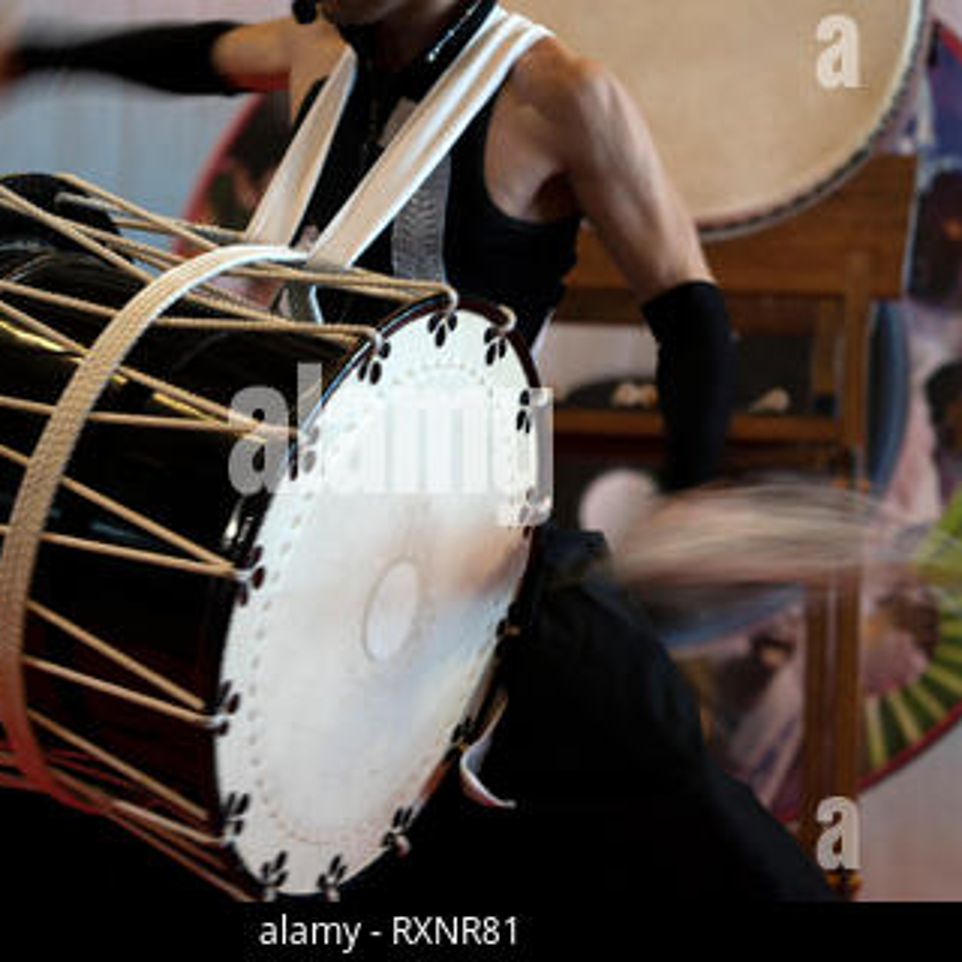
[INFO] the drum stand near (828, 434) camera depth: 2.7 m
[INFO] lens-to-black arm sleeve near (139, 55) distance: 2.3 m
